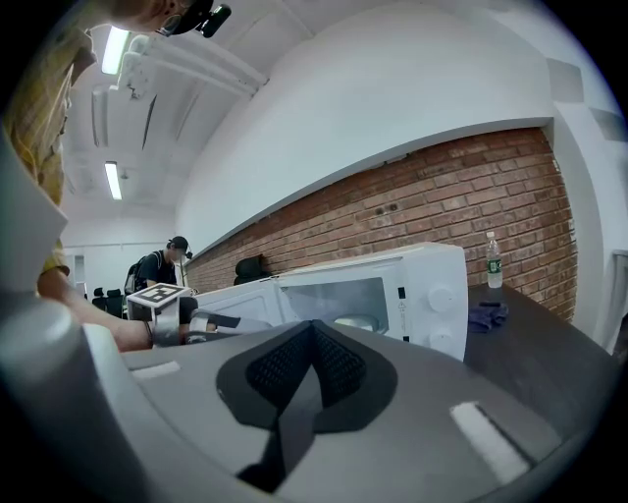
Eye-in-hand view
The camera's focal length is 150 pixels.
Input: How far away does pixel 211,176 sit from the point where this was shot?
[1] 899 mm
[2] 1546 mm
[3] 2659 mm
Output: [2]
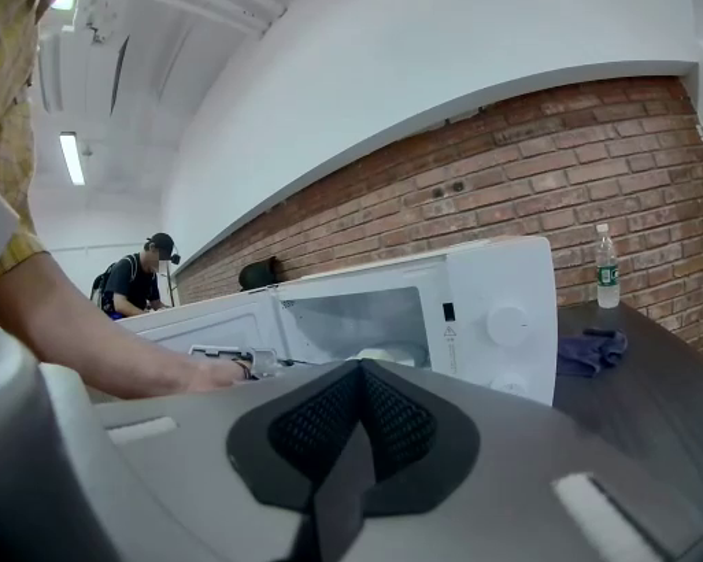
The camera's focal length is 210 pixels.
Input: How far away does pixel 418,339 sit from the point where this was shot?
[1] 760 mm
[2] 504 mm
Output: [2]
